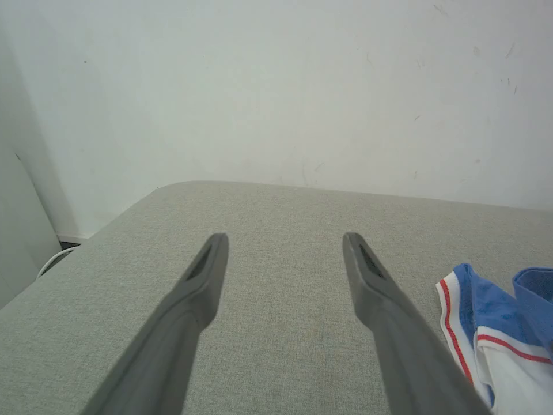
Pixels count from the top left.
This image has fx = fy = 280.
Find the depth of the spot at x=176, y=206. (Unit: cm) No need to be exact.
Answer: Approx. 49 cm
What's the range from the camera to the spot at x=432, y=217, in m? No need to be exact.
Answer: Approx. 0.41 m
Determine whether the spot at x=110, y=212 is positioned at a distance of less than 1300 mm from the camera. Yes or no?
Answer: Yes
